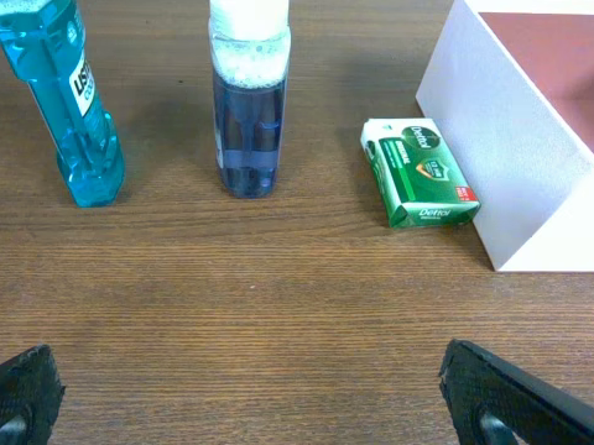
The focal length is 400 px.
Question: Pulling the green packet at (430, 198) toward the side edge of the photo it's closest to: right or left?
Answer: Right

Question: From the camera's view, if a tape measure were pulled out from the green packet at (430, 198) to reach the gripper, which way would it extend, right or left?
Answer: Left

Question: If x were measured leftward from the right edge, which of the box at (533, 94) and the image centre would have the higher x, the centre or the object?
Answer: The centre

